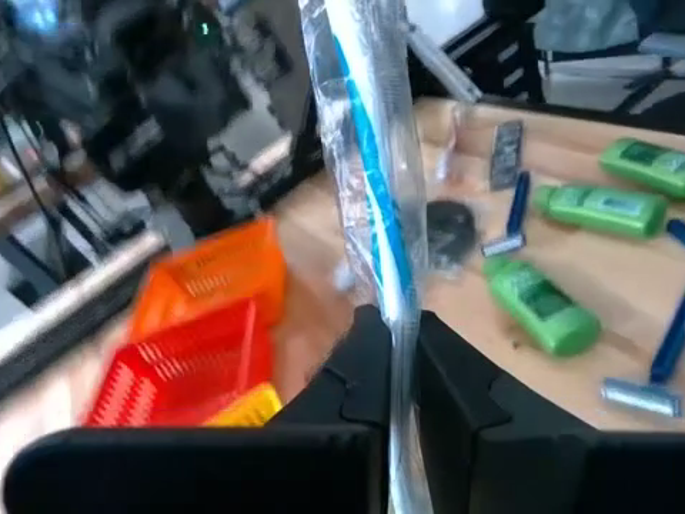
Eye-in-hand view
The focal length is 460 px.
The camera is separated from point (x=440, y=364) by 7.6 centimeters.
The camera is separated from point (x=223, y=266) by 52.8 centimeters.
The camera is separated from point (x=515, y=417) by 5.9 centimeters.
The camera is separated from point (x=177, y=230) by 63.5 centimeters.
